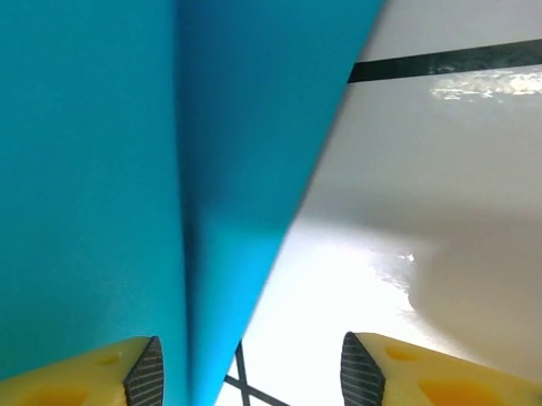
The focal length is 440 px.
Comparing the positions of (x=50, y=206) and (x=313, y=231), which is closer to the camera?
(x=50, y=206)

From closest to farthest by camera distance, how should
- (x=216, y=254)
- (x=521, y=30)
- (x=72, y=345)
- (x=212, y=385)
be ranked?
(x=521, y=30), (x=72, y=345), (x=216, y=254), (x=212, y=385)

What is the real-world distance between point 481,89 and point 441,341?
55 millimetres

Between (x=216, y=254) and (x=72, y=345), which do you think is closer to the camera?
(x=72, y=345)

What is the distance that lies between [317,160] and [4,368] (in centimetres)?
8.3

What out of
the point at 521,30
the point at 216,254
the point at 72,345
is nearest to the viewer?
the point at 521,30

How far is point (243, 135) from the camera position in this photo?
0.11 metres

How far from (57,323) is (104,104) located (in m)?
0.05

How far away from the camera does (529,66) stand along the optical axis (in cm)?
7.5

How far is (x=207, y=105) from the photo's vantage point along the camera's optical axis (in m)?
0.11

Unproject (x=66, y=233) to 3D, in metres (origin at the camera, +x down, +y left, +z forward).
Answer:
(0.007, 0.044, 0.092)

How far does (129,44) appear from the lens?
91 mm

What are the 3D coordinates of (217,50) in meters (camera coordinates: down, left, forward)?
(-0.038, 0.013, 0.106)

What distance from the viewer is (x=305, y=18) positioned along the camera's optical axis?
0.09 m

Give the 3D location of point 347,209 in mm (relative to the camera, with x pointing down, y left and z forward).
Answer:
(1, -18, 105)

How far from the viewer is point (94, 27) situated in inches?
3.37

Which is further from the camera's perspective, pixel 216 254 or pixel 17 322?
pixel 216 254

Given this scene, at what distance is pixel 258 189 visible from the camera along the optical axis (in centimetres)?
11.5

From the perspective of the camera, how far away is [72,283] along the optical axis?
9.6 centimetres

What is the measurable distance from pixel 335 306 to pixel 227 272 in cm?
3.4

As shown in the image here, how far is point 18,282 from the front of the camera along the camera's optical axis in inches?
3.39

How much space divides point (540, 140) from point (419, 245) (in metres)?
0.03
